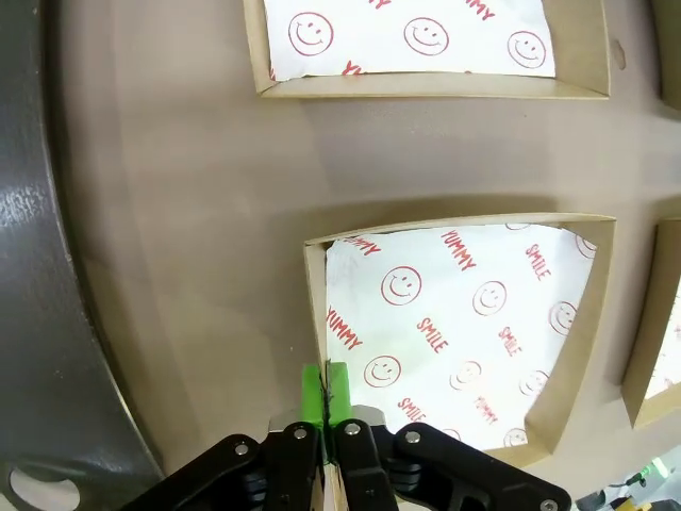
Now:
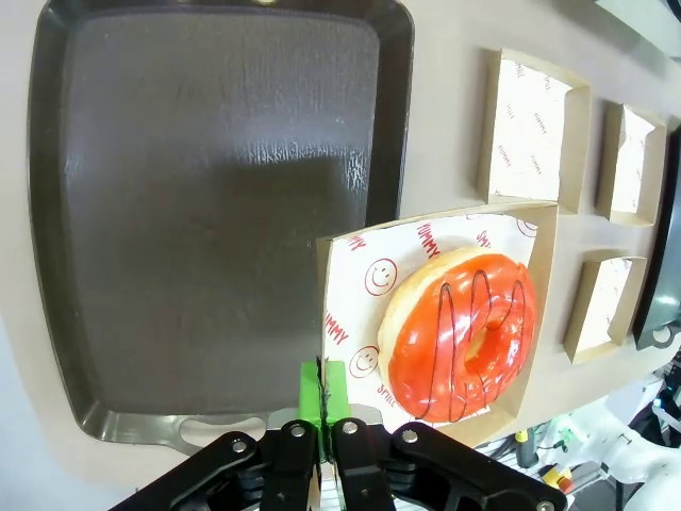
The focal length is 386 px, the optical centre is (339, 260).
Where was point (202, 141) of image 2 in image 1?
out of view
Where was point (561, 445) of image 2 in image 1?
[638, 479]
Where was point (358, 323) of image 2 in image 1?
moved
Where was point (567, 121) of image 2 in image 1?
out of view
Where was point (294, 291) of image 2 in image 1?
[22, 329]
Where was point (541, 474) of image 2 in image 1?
[613, 506]
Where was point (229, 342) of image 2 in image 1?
out of view
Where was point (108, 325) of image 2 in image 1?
out of view
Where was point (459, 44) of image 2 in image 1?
out of view
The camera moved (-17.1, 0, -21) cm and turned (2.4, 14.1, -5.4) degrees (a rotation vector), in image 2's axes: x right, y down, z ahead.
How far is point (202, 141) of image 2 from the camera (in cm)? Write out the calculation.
In image 1: out of view, so can't triangulate
Depth by eye ≈ 26.3 cm
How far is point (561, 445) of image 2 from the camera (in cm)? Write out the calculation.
In image 1: (638, 479)
Lens distortion: too large to triangulate
Depth by eye ≈ 75.2 cm
